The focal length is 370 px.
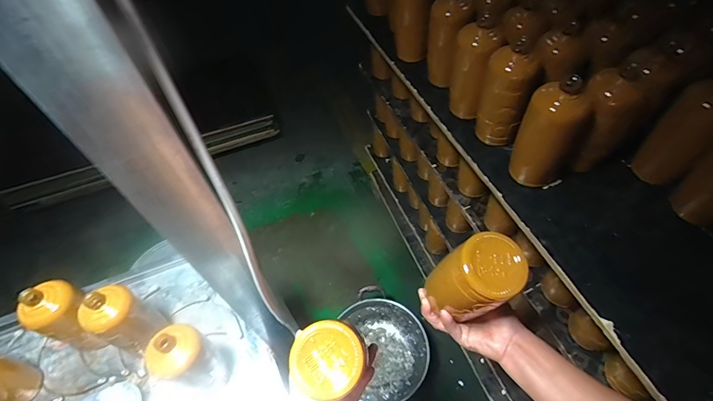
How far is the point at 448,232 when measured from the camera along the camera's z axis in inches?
43.89

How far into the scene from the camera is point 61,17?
0.194 meters

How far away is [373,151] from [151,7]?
1.021 meters

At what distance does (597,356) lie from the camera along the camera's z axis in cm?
64.3

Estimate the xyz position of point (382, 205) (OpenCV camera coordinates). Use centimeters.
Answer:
(12.2, 2.5, 163.8)

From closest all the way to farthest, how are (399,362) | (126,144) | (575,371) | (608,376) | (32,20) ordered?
(32,20), (126,144), (575,371), (608,376), (399,362)

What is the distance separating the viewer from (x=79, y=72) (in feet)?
0.706

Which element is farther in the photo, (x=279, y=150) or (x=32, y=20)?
(x=279, y=150)

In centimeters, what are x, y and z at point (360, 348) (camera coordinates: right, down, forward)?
(0.5, 15.3, 37.7)

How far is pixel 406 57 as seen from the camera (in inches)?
32.76

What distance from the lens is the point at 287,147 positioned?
6.337 feet

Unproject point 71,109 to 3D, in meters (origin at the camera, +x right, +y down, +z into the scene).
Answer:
(-0.168, -0.054, 0.227)

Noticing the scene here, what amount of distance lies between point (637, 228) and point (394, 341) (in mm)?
866

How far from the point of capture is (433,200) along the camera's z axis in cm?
112.7

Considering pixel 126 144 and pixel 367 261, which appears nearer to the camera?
pixel 126 144

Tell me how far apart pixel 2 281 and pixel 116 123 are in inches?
85.78

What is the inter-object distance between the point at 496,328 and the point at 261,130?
5.370 ft

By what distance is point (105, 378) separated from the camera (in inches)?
28.31

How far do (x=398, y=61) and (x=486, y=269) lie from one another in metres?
0.619

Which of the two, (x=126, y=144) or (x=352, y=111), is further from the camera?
(x=352, y=111)

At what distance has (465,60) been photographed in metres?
0.660

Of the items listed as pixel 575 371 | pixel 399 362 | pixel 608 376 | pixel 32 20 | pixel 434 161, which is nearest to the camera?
pixel 32 20

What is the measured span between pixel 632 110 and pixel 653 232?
237 mm
